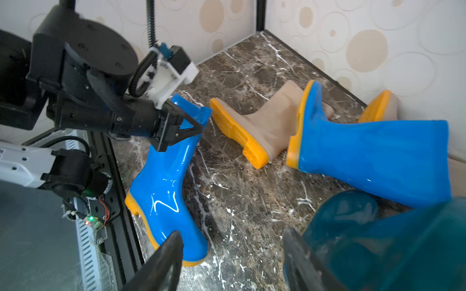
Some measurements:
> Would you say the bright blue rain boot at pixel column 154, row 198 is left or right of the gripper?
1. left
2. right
1
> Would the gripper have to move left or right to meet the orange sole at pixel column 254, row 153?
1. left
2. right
2
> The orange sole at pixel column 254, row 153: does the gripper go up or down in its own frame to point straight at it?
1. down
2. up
1
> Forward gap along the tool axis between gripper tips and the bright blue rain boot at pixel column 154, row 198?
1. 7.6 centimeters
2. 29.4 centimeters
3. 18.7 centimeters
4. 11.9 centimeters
3
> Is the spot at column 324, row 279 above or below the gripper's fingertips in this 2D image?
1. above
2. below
2
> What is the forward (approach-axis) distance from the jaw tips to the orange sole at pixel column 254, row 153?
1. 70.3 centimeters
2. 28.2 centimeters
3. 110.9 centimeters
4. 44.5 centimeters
2
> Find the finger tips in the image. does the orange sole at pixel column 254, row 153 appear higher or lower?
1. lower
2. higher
2
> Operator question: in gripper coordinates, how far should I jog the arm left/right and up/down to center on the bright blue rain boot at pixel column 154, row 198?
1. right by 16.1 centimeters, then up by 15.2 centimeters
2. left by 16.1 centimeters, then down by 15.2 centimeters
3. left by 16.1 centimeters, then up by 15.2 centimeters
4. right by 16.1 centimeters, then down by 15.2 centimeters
2
